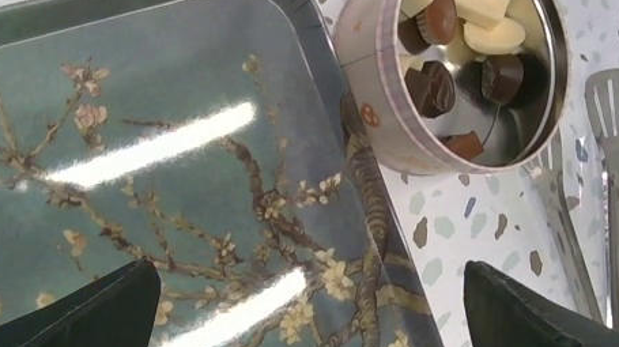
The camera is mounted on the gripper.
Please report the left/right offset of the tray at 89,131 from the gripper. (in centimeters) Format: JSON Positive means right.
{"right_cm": -10.7}
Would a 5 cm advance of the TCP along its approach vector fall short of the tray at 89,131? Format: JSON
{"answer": true}
